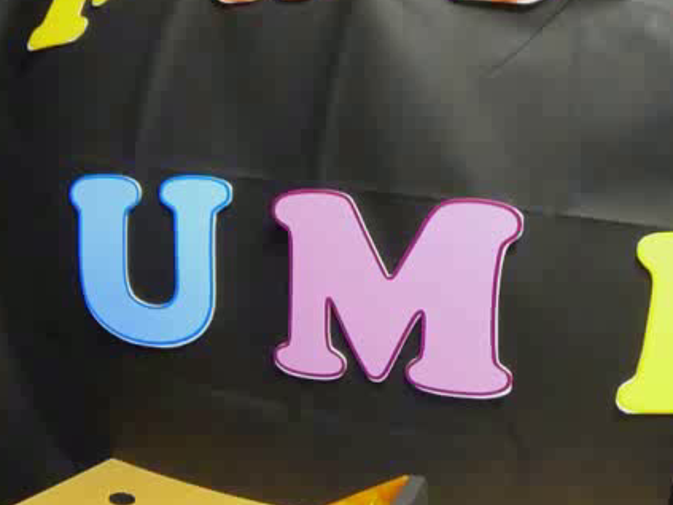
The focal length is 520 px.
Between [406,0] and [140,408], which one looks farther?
[140,408]

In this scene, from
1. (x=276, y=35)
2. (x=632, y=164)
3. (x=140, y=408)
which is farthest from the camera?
(x=140, y=408)

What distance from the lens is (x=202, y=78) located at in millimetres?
768

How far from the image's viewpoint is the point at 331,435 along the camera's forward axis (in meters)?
0.758

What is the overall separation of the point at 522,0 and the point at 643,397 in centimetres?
69.2

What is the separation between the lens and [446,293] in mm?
671

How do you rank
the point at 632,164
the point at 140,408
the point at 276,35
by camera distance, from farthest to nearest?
the point at 140,408, the point at 276,35, the point at 632,164

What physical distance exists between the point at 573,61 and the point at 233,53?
52.0 cm

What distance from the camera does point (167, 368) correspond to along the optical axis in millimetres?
832

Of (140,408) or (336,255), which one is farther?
(140,408)

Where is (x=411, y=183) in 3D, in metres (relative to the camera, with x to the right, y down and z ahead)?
(0.098, -0.104, 0.679)

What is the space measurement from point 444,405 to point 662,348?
328mm

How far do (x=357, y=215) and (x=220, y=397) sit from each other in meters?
0.408

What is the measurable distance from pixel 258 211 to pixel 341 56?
0.276 meters

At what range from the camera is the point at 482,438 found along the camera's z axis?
682mm

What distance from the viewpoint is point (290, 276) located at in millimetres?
744

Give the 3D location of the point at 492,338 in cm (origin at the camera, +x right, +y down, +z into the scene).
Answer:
(20.7, 13.3, 65.7)

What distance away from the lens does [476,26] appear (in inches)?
25.67

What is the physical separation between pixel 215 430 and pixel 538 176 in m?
0.697

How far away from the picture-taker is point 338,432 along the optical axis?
753 millimetres

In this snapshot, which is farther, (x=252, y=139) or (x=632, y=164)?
(x=252, y=139)

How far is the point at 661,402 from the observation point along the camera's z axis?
1.936 feet

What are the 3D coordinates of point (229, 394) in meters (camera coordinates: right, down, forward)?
(-0.190, 0.251, 0.801)
